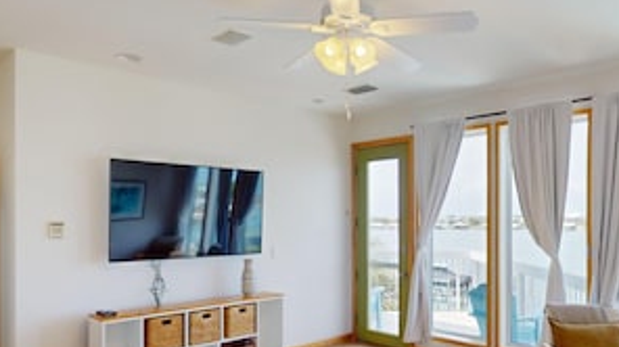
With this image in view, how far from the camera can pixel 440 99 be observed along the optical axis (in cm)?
483

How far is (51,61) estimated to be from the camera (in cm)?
389

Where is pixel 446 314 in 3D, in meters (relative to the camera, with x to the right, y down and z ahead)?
(1.41, 1.44, 4.75)

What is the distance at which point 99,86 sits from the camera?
13.4ft

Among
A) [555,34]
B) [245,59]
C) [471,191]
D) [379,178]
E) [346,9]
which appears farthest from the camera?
[379,178]

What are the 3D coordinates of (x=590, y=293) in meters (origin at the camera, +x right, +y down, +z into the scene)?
(2.21, 0.94, 3.55)

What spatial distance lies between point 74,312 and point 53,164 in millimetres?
1117

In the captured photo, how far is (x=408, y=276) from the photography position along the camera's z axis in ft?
16.6

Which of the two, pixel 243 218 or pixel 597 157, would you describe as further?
pixel 243 218

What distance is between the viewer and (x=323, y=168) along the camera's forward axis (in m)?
5.48

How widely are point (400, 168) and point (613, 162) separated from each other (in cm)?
217

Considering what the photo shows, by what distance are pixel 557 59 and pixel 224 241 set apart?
10.4ft

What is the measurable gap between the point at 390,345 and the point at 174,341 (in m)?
2.32

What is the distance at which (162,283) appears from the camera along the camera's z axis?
4322 millimetres

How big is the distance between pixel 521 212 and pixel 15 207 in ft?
12.9

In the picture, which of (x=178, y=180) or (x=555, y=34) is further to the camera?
(x=178, y=180)

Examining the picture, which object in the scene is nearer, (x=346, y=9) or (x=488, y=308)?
(x=346, y=9)

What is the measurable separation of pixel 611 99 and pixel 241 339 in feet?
12.1

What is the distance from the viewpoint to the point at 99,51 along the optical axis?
3.75m

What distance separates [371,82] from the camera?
14.4ft

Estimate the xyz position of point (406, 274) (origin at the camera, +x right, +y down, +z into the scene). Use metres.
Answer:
(1.06, 1.10, 5.08)

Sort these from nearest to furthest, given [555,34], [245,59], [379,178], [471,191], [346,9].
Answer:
[346,9]
[555,34]
[245,59]
[471,191]
[379,178]

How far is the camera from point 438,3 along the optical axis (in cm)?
269
